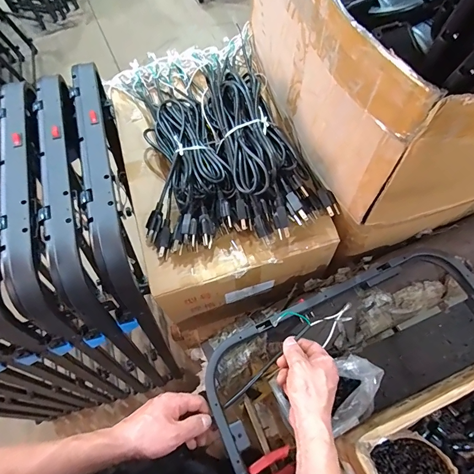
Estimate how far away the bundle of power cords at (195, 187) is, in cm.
65.8
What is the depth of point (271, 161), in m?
0.60
